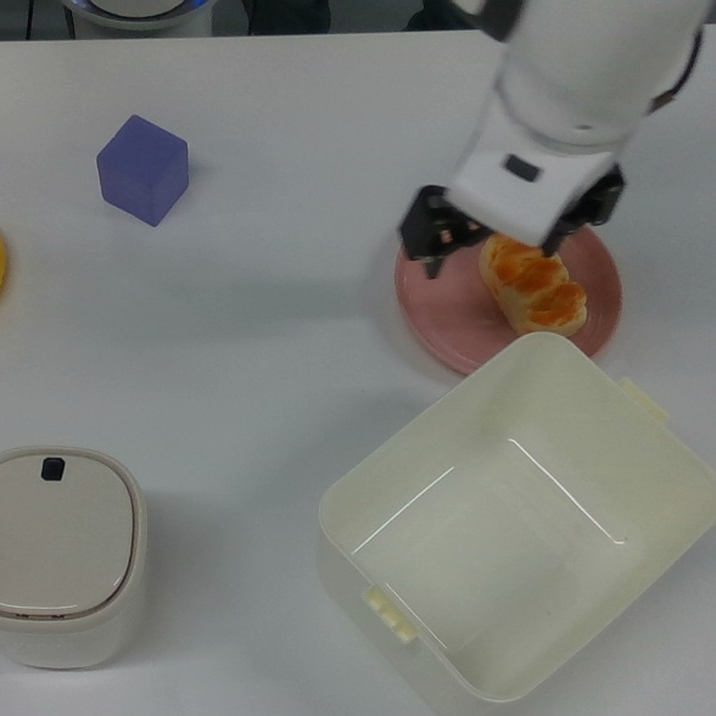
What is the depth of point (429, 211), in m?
0.74
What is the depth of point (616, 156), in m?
0.64
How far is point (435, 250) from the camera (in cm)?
78.8
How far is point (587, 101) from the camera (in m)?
0.58
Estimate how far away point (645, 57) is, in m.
0.54
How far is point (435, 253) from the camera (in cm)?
78.9
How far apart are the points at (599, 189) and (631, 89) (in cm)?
19.8
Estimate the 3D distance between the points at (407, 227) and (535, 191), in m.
0.16
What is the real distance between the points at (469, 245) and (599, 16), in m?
0.25
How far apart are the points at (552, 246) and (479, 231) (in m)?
0.09
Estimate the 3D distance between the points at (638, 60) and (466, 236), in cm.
23.1
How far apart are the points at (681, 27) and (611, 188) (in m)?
0.22
